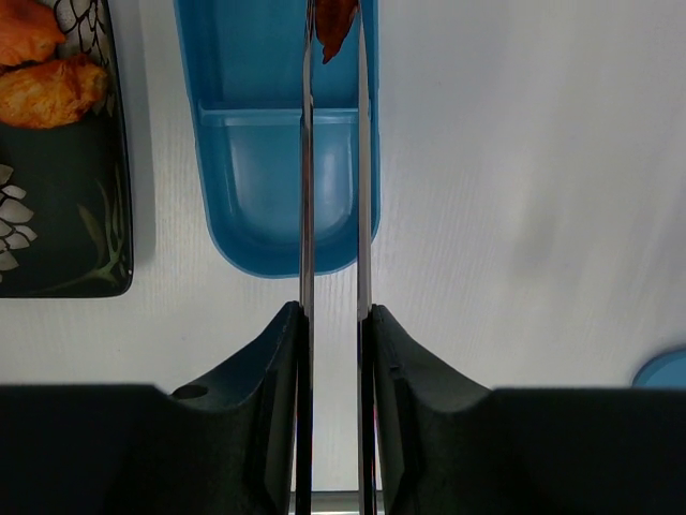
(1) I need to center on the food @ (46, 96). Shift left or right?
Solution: left
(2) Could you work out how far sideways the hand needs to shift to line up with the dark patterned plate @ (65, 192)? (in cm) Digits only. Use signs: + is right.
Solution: -17.3
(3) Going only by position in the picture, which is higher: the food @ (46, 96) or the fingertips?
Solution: the food @ (46, 96)
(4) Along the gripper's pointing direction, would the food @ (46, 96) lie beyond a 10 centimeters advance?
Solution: yes
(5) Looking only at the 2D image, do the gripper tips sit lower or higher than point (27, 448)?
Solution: higher
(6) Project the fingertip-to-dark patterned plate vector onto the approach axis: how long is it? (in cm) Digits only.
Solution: 11.6
